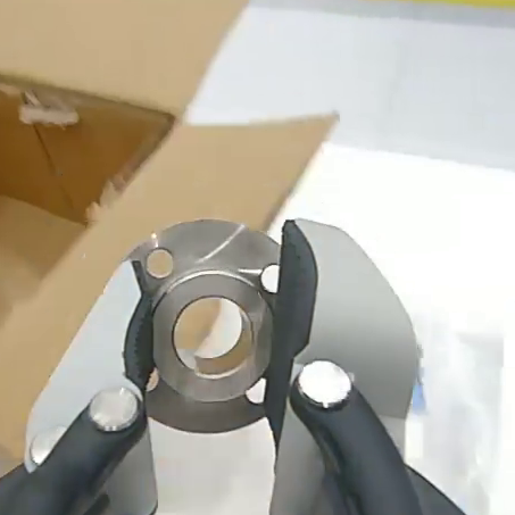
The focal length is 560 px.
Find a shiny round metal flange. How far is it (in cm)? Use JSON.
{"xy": [206, 258], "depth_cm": 12.9}
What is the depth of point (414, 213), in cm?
49.5
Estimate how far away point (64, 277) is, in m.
0.299
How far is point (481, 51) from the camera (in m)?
1.742
